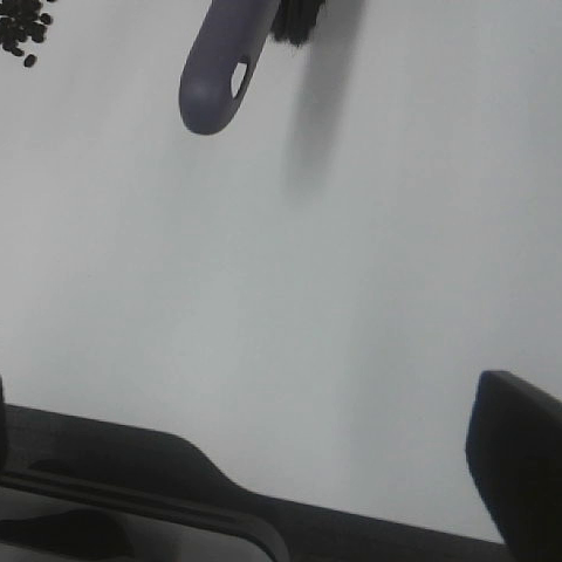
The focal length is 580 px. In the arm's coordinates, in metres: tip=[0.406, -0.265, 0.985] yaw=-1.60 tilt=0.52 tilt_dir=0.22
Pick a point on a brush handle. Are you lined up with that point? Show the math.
Brush handle: at (220, 72)
Spot straight below the gripper: (283, 363)
Gap right in the picture ≈ -0.022 m
Gap up in the picture ≈ 0.134 m
Picture right, in the arm's axes = (cos(yaw), sin(yaw)) = (cos(-1.60), sin(-1.60)) = (-0.029, -1.000)
Picture up, in the arm's axes = (-sin(yaw), cos(yaw)) = (1.000, -0.029)
Move = gap right × picture right + gap up × picture up = -0.022 × (-0.029, -1.000) + 0.134 × (1.000, -0.029) = (0.135, 0.018) m
New position = tip + move = (0.406, -0.265) + (0.135, 0.018) = (0.541, -0.247) m
Length of the move = √(0.135² + 0.018²) = 0.136 m
Lined up (within 0.02 m)? 0.136 ≥ 0.02, so no
